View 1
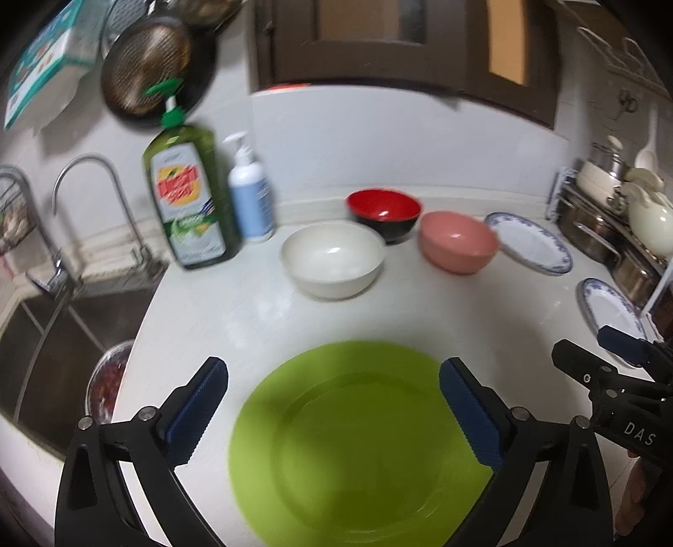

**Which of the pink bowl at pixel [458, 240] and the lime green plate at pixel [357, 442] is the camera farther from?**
The pink bowl.

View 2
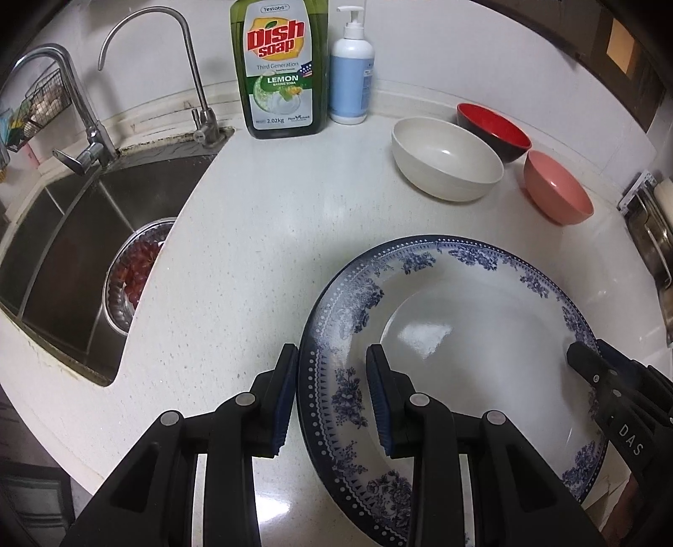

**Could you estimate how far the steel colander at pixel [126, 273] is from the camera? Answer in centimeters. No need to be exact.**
Approximately 37 cm.

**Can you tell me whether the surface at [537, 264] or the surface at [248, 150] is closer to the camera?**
The surface at [537, 264].

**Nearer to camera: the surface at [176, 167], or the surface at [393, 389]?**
The surface at [393, 389].

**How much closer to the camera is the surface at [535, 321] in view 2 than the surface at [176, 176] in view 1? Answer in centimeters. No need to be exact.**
11 cm.

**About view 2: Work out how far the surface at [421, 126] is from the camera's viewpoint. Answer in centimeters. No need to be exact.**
Approximately 25 cm.

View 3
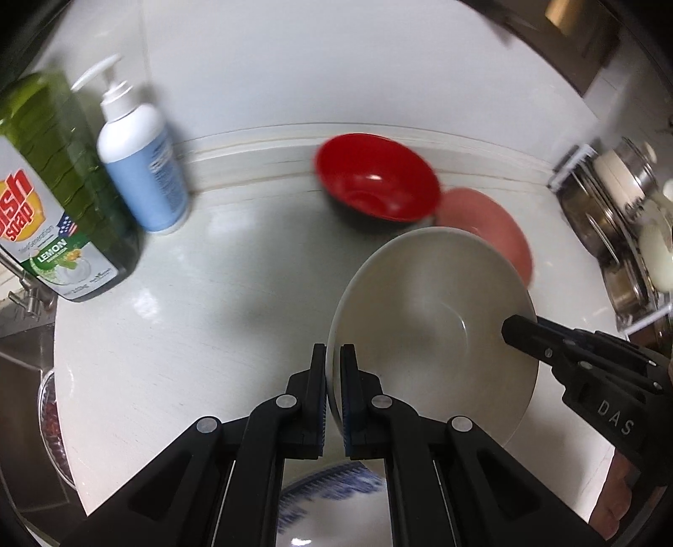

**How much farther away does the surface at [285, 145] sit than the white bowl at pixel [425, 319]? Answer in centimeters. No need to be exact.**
Approximately 9 cm.

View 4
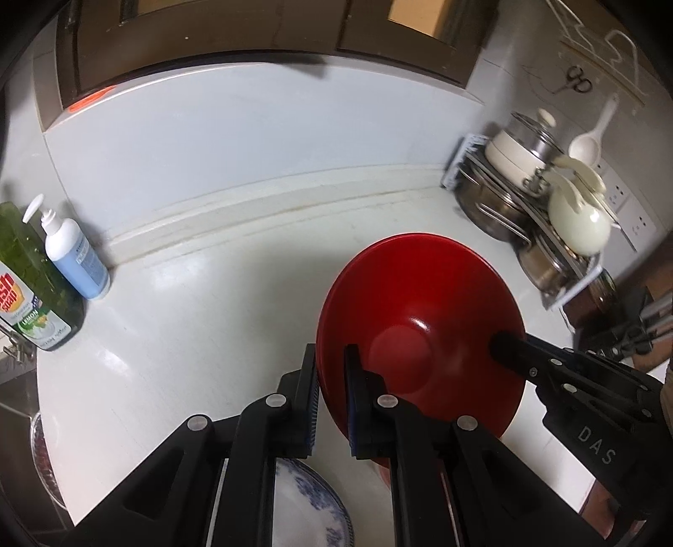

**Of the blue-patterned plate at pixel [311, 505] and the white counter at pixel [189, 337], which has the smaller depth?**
The blue-patterned plate.

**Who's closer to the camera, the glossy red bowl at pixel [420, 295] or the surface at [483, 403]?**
The surface at [483, 403].

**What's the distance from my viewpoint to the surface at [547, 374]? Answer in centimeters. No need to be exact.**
Approximately 8 cm.

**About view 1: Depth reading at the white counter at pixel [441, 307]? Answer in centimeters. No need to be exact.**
Approximately 30 cm.

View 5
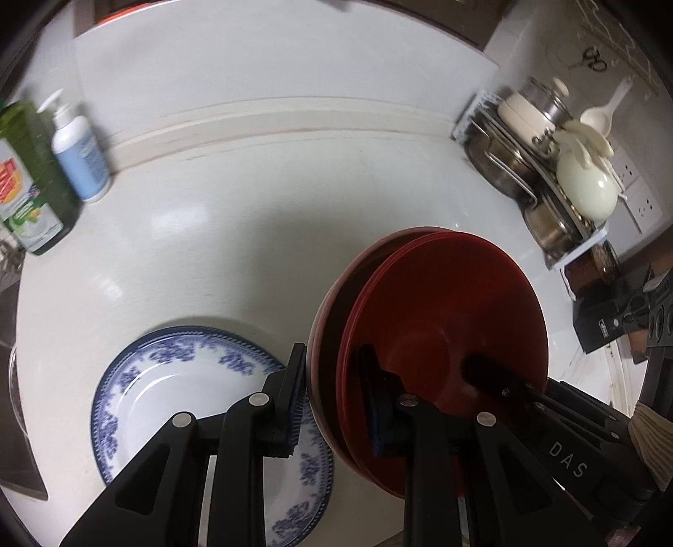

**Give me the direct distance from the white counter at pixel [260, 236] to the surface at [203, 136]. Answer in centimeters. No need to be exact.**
Approximately 21 cm.

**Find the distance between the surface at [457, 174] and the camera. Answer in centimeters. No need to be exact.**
Approximately 44 cm.

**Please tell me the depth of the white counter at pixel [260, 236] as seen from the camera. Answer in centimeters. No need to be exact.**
Approximately 27 cm.

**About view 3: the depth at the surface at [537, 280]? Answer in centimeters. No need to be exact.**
Approximately 28 cm.

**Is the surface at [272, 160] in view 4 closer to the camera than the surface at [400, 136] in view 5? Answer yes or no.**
Yes.

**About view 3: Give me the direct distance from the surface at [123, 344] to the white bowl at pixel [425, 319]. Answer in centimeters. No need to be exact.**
Approximately 24 cm.

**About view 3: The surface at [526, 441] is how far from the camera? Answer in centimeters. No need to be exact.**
Approximately 18 cm.

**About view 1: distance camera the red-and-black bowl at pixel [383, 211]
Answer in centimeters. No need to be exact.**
Approximately 43 cm.

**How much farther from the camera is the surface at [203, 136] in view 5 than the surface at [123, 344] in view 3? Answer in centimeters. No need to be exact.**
13 cm.

